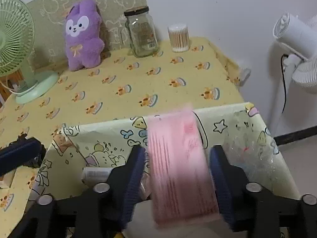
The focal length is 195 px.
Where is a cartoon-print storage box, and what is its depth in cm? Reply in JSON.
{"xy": [102, 137], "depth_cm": 17.3}
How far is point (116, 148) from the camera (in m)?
0.179
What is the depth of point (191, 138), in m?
0.124
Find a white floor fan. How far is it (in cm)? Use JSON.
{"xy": [313, 50], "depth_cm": 46.9}
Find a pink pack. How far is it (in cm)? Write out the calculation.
Pixel: (181, 169)
Opposite edges: (149, 172), (207, 162)
Span in pixels = sqrt((207 - 149)^2 + (172 - 162)^2) = 59 px
True span: about 3.6 cm
Distance from the camera = focal length * true span / span in pixels = 195 * 3.6 / 59 = 11.9 cm
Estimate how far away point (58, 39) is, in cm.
58.7
